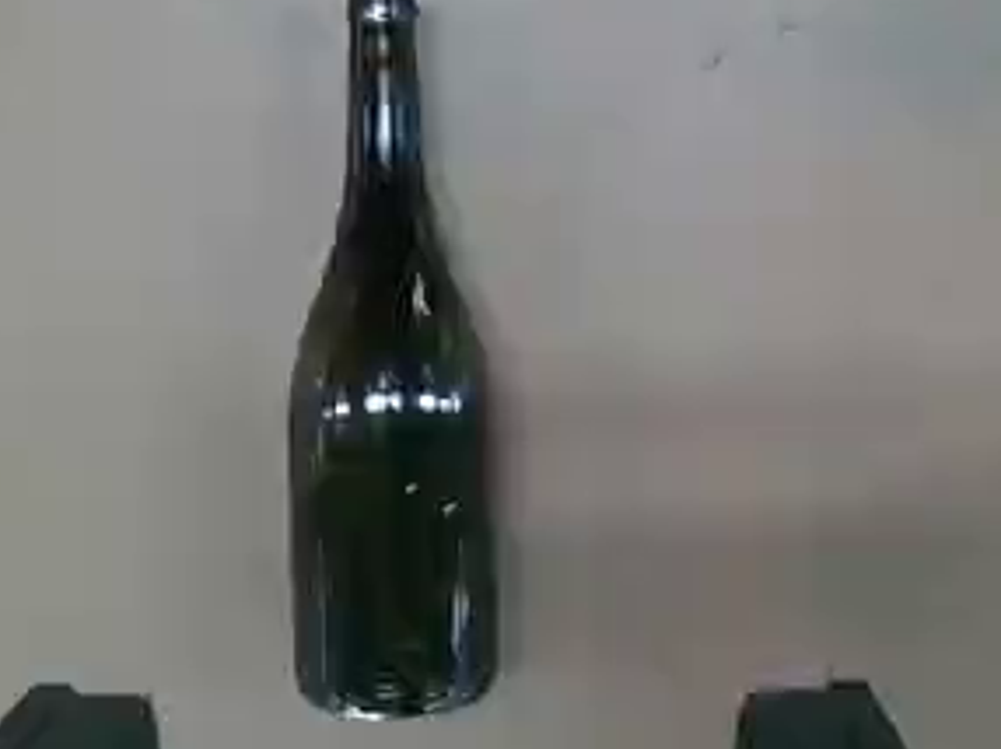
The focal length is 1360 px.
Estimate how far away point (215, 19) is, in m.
0.59
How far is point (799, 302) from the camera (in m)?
0.60
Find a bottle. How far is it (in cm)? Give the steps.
Location: (393, 432)
Edges: (295, 357), (480, 349)
Size in pixels = sqrt((480 - 295)^2 + (357 - 349)^2) = 185 px
Actual size ≈ 7.6 cm
Distance = focal length * actual size / size in pixels = 1360 * 7.6 / 185 = 55.9 cm
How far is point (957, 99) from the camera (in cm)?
59.4
